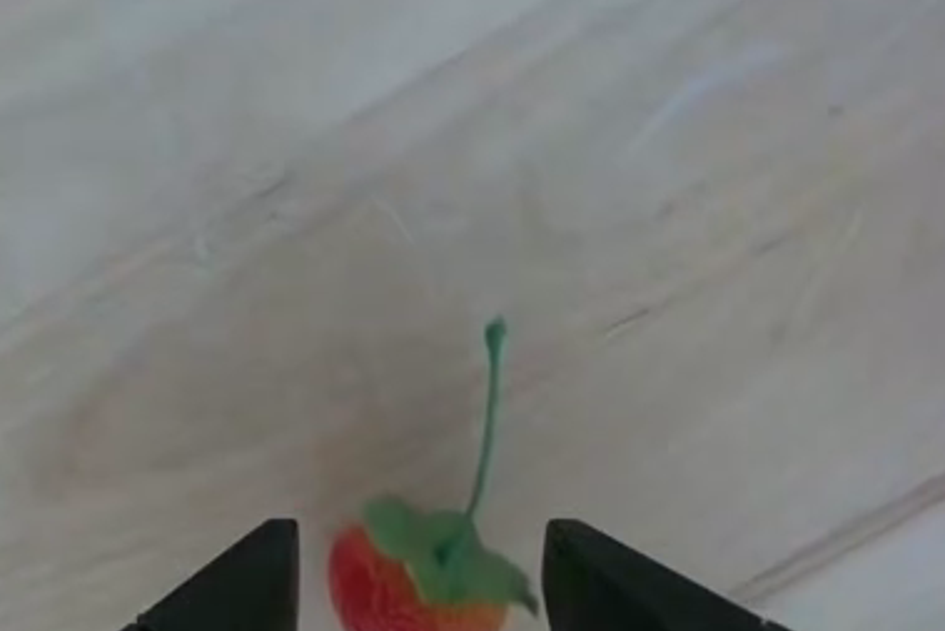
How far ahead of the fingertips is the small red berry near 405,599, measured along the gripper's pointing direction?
1.1 centimeters
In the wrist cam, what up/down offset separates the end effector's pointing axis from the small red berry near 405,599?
1.3 centimeters down
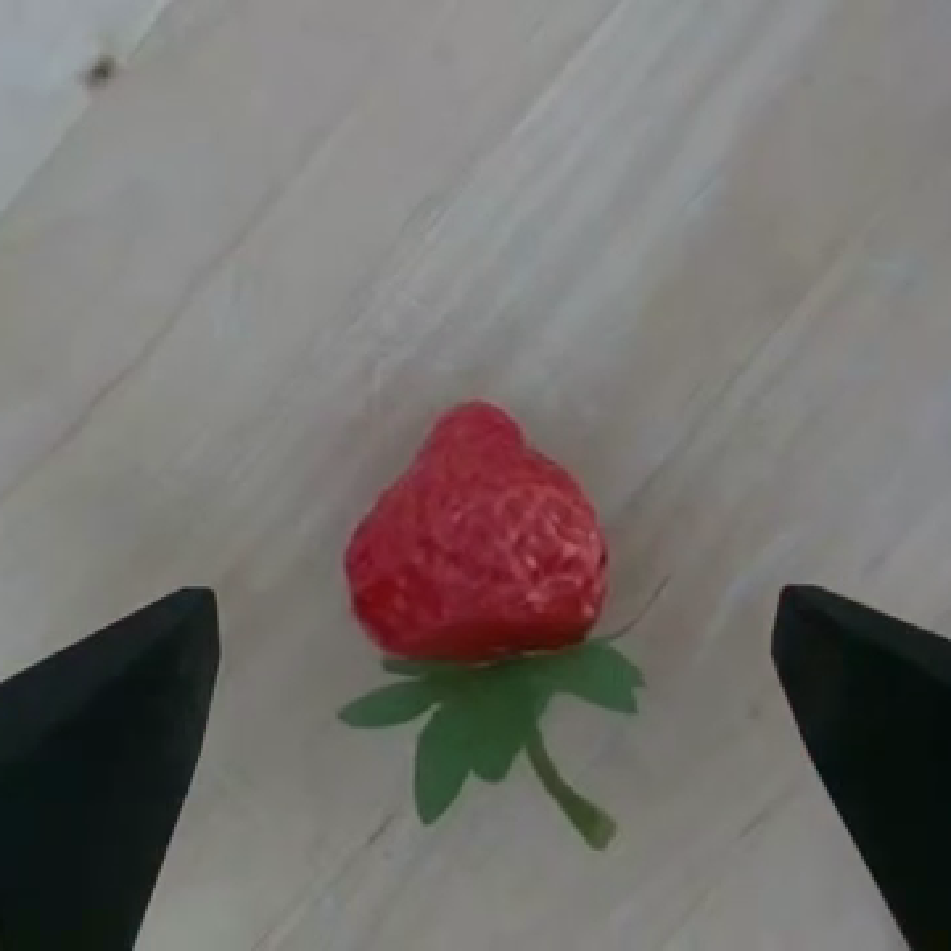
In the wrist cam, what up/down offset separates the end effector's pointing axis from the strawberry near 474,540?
1.6 centimeters up
